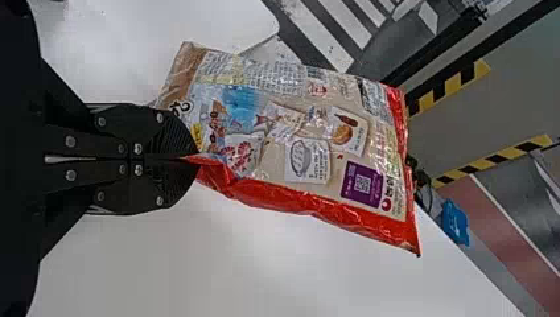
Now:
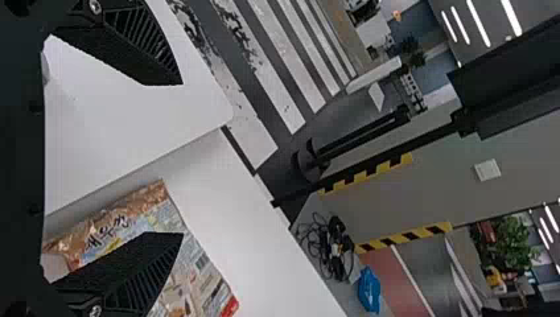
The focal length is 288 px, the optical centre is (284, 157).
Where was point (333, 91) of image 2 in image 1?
[378, 22]
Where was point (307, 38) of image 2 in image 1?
out of view
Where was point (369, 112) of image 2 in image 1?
[422, 38]
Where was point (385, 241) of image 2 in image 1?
[465, 169]
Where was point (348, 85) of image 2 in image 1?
[393, 11]
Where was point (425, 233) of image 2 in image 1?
[516, 152]
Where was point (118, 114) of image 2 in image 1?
[153, 26]
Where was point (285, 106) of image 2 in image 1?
[329, 47]
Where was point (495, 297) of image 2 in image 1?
out of view
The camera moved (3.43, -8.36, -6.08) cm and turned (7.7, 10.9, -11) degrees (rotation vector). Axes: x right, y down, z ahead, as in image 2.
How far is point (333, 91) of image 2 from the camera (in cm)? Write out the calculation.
Same point in image 1: (378, 22)
Lens distortion: small
Corrected for the turn = (378, 22) rotated by (-7.7, -10.9, 11) degrees = (336, 85)
Shift in y = 85 - 91 = -6 px, too small to triangulate
Depth by eye ≈ 405.7 cm
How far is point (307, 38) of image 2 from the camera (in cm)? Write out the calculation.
Same point in image 1: out of view, so can't triangulate
Depth by eye ≈ 406.1 cm
